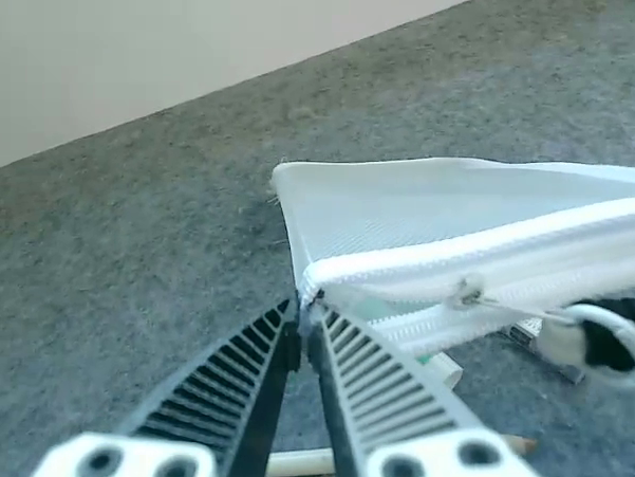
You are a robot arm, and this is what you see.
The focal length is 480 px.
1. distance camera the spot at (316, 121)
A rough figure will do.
433 millimeters
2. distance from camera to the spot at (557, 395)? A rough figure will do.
229 millimeters
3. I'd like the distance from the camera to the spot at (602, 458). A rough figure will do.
207 millimeters
